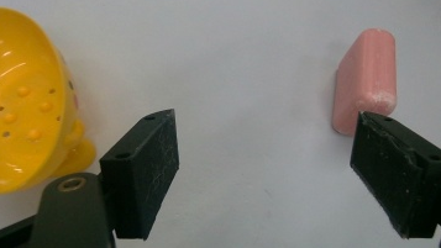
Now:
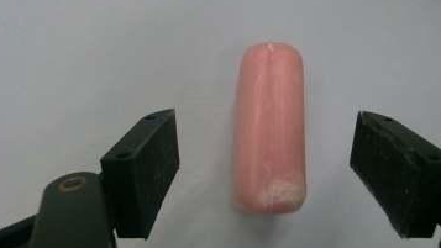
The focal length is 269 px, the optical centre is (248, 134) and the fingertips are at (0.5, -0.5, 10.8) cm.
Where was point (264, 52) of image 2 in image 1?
[374, 34]
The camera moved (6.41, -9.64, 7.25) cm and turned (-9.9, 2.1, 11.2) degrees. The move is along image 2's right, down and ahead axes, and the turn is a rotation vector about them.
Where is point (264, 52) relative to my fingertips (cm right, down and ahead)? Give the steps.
Same point in image 1: (374, 34)
Lens distortion: small
With the camera's turn undone = (374, 34) rotated by (9.9, -2.1, -11.2) degrees = (345, -45)
Disparity in y = -45 - 52 = -97 px
Pixels from centre = -45 - 134 = -179 px
Depth = (focal length * move down - pixels from centre * move ahead) / disparity = (269 * (-9.64) - (-179) * 7.25) / (-97) = (-2593.16 - (-1297.75)) / (-97) = -1295.41 / (-97) = 13.4 cm
Right of the camera = (x - centre x) * depth / focal length = (264 - 248) * 13.4 / 269 = 0.8 cm
Down from the camera = (y - centre y) * depth / focal length = (52 - 134) * 13.4 / 269 = -4.1 cm
From the fingertips = (right, down, depth) - fingertips = (0.8, -4.1, 13.4) - (0.5, -0.5, 10.8) = (0.3, -3.6, 2.6) cm
If I closed now, would that point be between the fingertips? no
